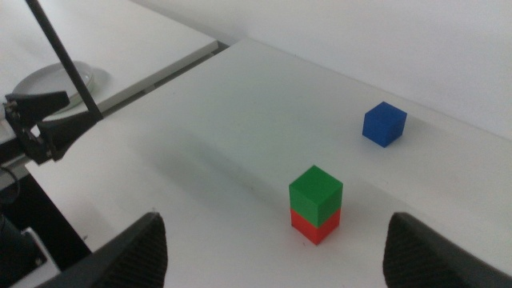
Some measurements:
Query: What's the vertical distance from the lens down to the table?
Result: 459 mm
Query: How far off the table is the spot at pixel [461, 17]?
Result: 185 mm
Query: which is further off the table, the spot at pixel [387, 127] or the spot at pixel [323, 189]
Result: The spot at pixel [323, 189]
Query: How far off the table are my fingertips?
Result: 354 mm
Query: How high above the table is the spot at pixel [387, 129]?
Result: 45 mm
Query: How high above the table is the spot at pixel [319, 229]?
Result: 41 mm
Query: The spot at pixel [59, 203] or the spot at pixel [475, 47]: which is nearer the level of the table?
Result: The spot at pixel [59, 203]
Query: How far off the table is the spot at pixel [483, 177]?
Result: 0 mm
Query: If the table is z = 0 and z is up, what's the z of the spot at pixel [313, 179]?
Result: 101 mm
